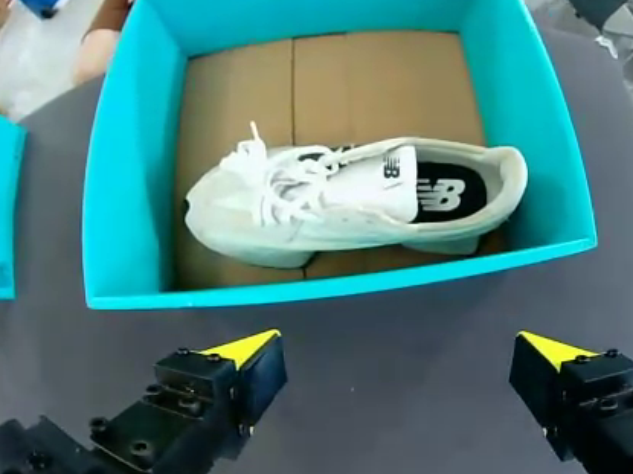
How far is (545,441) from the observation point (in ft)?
0.860

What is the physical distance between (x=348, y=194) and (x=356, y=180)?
0.011 metres

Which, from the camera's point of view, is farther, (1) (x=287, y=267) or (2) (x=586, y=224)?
(1) (x=287, y=267)

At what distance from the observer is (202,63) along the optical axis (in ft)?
1.151

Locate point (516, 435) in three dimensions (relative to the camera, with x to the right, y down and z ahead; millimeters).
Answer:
(214, 242, 270)

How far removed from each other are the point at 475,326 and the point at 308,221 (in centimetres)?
20.7

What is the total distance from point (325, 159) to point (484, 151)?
12.0 cm

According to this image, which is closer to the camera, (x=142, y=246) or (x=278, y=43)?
(x=142, y=246)

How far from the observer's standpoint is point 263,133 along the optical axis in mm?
332

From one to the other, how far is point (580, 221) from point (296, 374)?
29.1 centimetres

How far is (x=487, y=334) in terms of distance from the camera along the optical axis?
0.289 metres

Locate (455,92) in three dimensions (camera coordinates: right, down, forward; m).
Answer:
(0.151, -0.166, 0.313)

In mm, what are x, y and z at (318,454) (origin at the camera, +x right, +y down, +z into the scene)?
(-14, 239, 297)

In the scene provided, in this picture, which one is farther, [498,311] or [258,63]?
[258,63]

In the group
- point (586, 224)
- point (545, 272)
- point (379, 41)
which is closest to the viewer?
point (586, 224)

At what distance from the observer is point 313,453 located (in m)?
0.298

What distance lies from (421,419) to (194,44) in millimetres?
504

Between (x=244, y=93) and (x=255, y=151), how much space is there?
0.143 meters

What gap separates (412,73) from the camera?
32.1cm

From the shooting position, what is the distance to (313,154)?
23.4 cm

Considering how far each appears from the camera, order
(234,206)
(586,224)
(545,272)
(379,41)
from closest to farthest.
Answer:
(586,224)
(234,206)
(545,272)
(379,41)

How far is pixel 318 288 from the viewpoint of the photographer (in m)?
0.176

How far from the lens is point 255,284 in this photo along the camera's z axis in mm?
316
